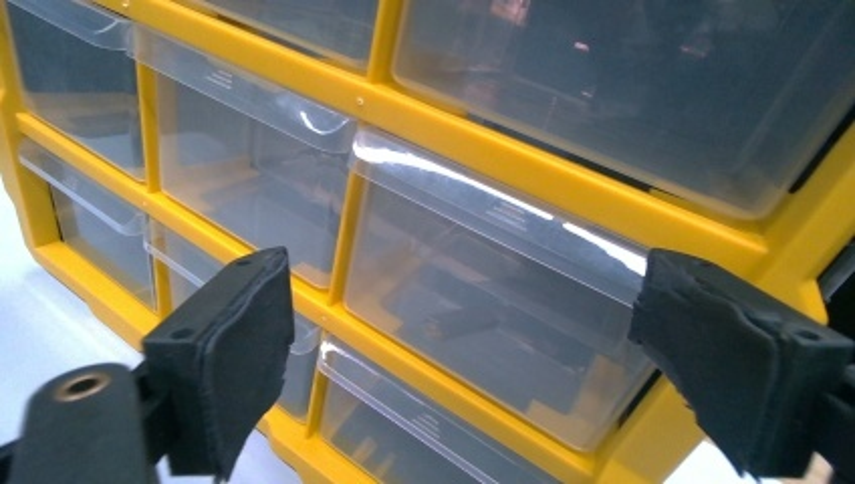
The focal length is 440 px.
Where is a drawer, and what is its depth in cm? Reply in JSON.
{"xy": [497, 283], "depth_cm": 14.6}
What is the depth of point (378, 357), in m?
0.181
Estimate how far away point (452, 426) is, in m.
0.172
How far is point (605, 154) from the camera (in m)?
0.118
